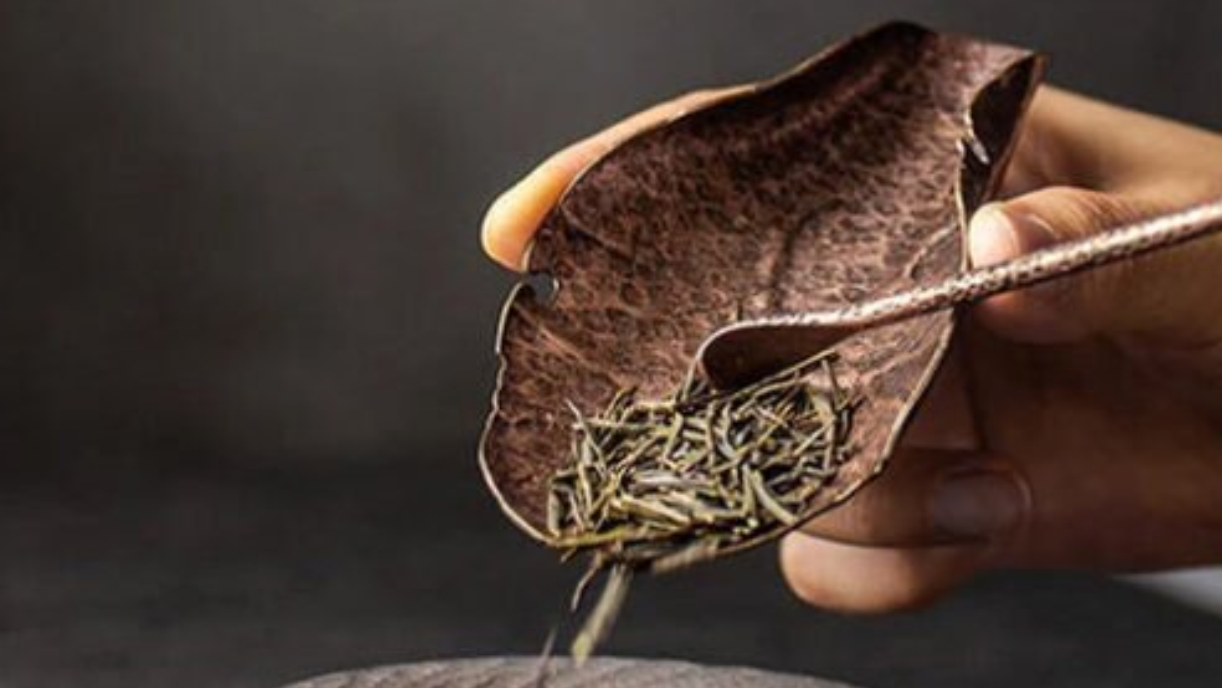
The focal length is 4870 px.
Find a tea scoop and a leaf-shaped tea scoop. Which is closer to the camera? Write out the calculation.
Tea scoop: at (969, 284), depth ≈ 68.4 cm
Leaf-shaped tea scoop: at (758, 249), depth ≈ 75.8 cm
Comparison: 68.4 < 75.8
Closer to the camera: tea scoop
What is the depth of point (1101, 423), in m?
0.850
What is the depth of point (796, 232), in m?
0.762
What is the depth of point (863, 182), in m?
0.768
